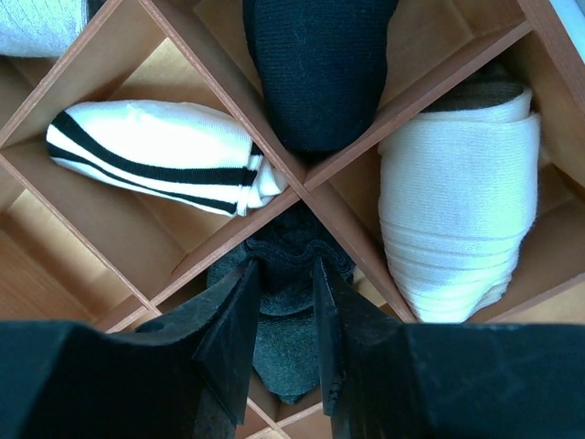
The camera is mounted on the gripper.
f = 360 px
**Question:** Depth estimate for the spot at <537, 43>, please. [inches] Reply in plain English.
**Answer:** From the lens, the spot at <537, 43> is about 3.8 in away.

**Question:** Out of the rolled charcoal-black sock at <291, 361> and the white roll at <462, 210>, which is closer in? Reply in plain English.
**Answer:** Between the rolled charcoal-black sock at <291, 361> and the white roll at <462, 210>, the one that comes first in depth is the white roll.

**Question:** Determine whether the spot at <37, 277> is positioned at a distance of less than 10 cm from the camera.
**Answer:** no

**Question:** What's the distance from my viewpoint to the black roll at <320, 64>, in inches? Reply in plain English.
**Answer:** In camera coordinates, the black roll at <320, 64> has a depth of 4.4 in.

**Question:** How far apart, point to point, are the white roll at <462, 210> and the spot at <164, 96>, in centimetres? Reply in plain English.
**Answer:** A string stretched from the white roll at <462, 210> to the spot at <164, 96> would measure 12.8 cm.

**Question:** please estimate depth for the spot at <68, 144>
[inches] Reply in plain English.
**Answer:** The distance from the camera to the spot at <68, 144> is 5.5 in.

